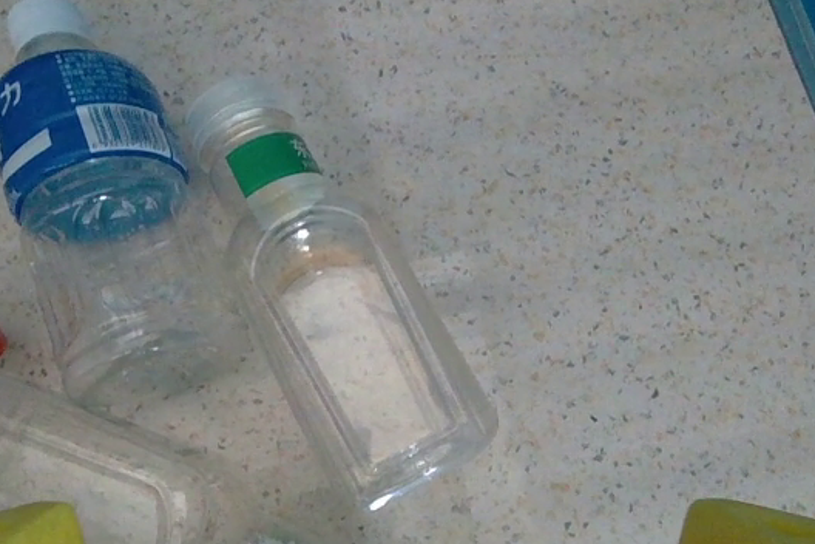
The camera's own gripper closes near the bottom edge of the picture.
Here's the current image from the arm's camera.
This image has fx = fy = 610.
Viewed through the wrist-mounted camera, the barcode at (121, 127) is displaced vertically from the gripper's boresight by 35 millimeters up.
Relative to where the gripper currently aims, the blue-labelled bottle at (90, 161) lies 96 millimeters to the left and 27 millimeters up.
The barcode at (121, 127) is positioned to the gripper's left.
